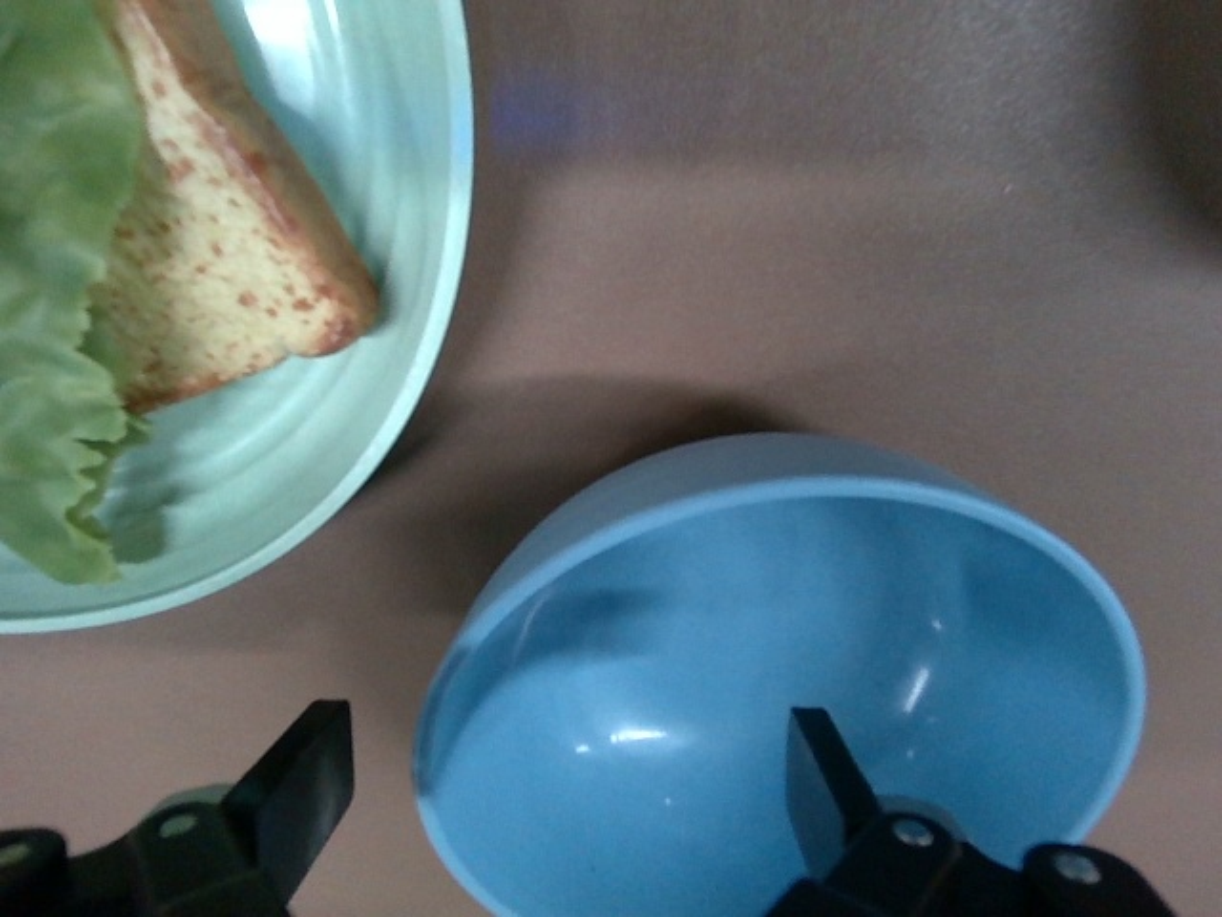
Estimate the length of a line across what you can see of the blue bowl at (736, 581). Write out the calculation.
Physical size ~ 12.2 cm
Edges: (417, 736), (1119, 603)
Size in the image = sqrt((1119 - 417)**2 + (736 - 603)**2) = 714 px
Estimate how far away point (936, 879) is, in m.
0.095
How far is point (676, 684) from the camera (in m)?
0.193
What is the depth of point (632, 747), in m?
0.191
